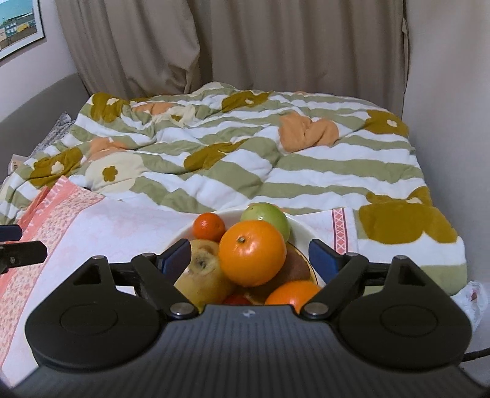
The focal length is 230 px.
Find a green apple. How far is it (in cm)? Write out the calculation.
Pixel: (266, 212)
Opposite edges: (247, 208), (290, 228)
Size in the image = √((290 − 247)² + (228 − 208)²) = 47 px
Actual size ≈ 5.0 cm
Distance = focal length × actual size ÷ size in the image = 230 × 5.0 ÷ 47 = 24.5 cm
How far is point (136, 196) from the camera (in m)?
0.64
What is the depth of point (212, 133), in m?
0.85
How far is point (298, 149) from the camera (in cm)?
72.7
